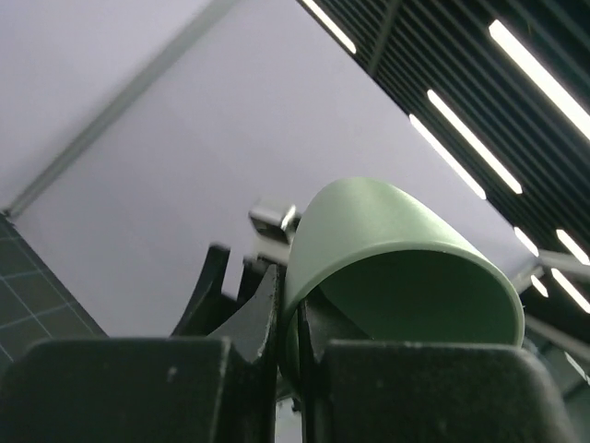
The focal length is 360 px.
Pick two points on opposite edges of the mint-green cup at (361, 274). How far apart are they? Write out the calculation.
True size ≈ 5.8 cm
Endpoints: (285, 289), (480, 253)
Apparent size = √((480 − 285)² + (289 − 253)²) = 198 px
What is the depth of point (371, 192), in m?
0.152
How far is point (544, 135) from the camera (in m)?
2.383
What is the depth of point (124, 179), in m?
0.958
